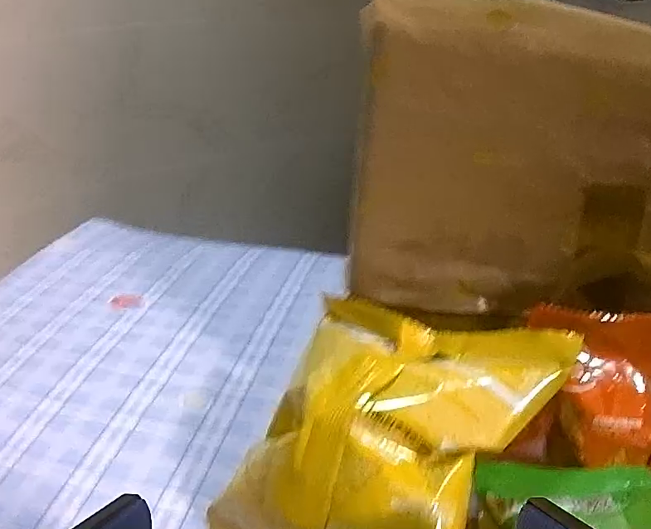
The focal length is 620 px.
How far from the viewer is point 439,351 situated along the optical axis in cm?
24.0

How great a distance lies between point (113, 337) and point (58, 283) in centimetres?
11.8

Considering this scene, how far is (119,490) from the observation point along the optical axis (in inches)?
11.00

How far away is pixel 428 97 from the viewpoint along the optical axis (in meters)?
0.251

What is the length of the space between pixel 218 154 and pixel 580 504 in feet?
4.017

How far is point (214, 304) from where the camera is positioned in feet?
1.536

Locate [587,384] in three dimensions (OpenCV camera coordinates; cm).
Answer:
(10.3, 4.5, 22.4)

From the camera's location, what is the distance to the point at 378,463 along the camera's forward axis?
201 mm

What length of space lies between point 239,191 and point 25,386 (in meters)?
1.073

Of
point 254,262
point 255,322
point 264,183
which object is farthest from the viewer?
point 264,183

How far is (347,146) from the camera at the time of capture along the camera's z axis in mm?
1585

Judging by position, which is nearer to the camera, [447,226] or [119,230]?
[447,226]

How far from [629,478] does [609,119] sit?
0.147 meters

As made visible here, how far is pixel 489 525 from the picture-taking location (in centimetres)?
21.2

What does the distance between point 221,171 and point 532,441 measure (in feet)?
3.934

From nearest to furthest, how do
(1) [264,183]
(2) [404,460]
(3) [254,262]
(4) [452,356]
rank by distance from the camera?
(2) [404,460]
(4) [452,356]
(3) [254,262]
(1) [264,183]

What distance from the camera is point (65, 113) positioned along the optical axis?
105.3 centimetres

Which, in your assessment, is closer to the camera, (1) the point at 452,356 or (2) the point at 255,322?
(1) the point at 452,356

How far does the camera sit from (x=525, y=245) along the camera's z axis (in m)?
0.265

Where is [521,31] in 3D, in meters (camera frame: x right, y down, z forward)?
(0.079, -0.099, 0.235)

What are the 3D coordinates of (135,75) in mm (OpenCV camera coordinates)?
(-366, -377, 1132)

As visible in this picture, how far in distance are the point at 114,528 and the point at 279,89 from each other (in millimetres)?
1357
